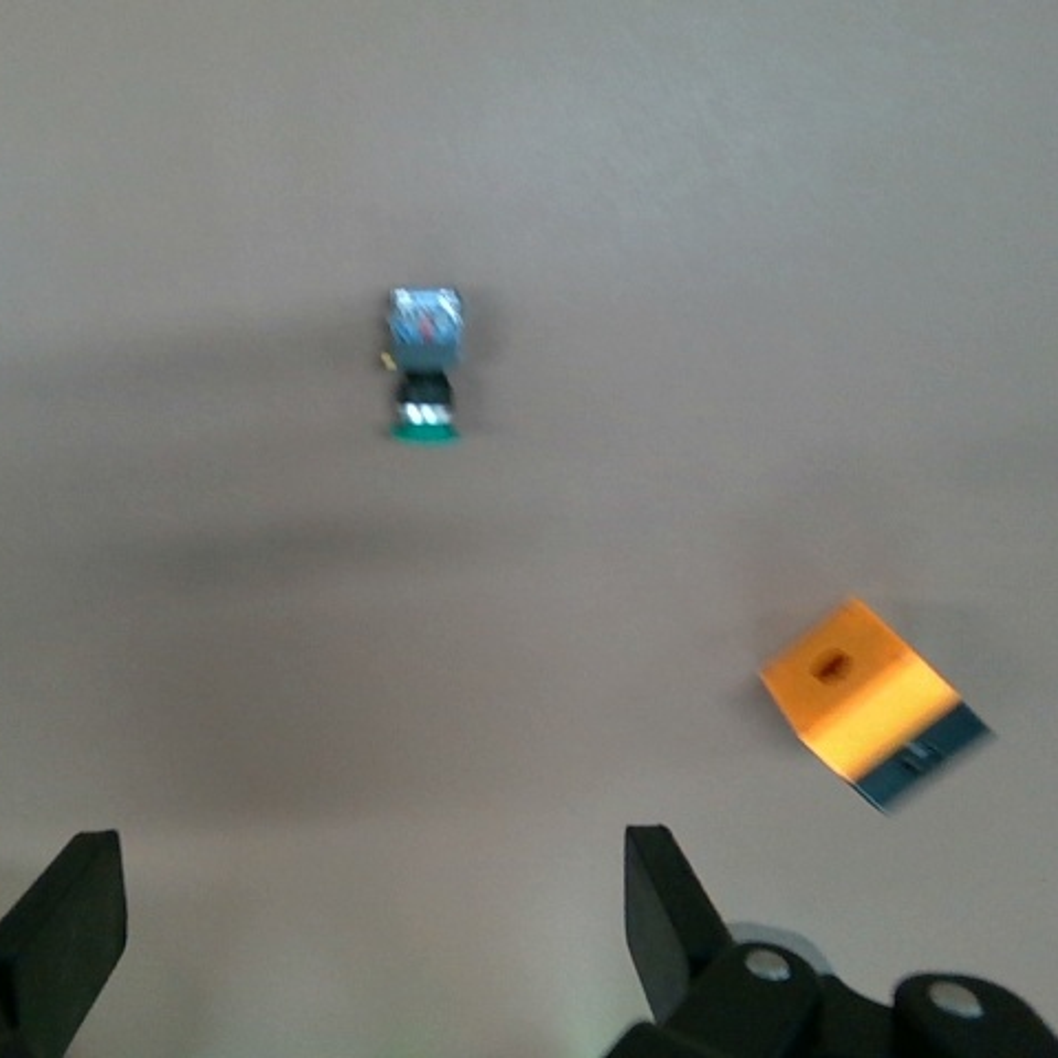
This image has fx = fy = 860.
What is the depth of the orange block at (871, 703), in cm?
42.7
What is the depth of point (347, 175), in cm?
42.7
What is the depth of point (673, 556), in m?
0.485
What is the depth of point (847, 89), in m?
0.402
